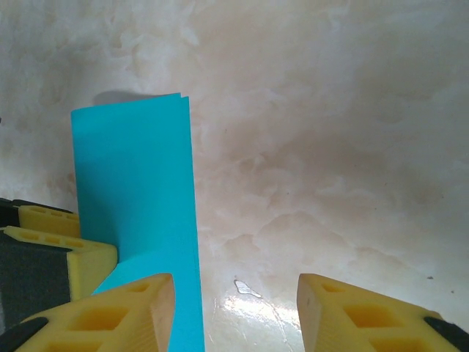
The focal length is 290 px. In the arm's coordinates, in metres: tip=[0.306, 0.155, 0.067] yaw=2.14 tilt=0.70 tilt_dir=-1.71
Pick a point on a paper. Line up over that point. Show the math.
Paper: pixel (135, 176)
Where the gripper would land: (298, 248)
Error right in the picture ~ -0.109 m
Error up in the picture ~ 0.035 m
Picture right, in the arm's axes = (cos(yaw), sin(yaw)) = (cos(2.14), sin(2.14)) = (-0.539, 0.842)
Picture up, in the arm's axes = (-sin(yaw), cos(yaw)) = (-0.842, -0.539)
Move = error right * picture right + error up * picture up = -0.109 * (-0.539, 0.842) + 0.035 * (-0.842, -0.539) = (0.029, -0.111) m
New position = tip + move = (0.306, 0.155) + (0.029, -0.111) = (0.335, 0.044) m
Length of the move = sqrt(0.029**2 + (-0.111)**2) = 0.115 m
Lined up to begin with (within 0.02 m)? 0.115 >= 0.02, so no
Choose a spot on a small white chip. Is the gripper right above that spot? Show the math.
Small white chip: pixel (245, 288)
Where the gripper would land: (298, 248)
Error right in the picture ~ -0.030 m
Error up in the picture ~ -0.026 m
Picture right, in the arm's axes = (cos(yaw), sin(yaw)) = (cos(2.14), sin(2.14)) = (-0.539, 0.842)
Picture up, in the arm's axes = (-sin(yaw), cos(yaw)) = (-0.842, -0.539)
Move = error right * picture right + error up * picture up = -0.030 * (-0.539, 0.842) + (-0.026) * (-0.842, -0.539) = (0.038, -0.011) m
New position = tip + move = (0.306, 0.155) + (0.038, -0.011) = (0.344, 0.144) m
Length of the move = sqrt(0.038**2 + (-0.011)**2) = 0.040 m
Lined up (within 0.02 m)? 0.040 >= 0.02, so no
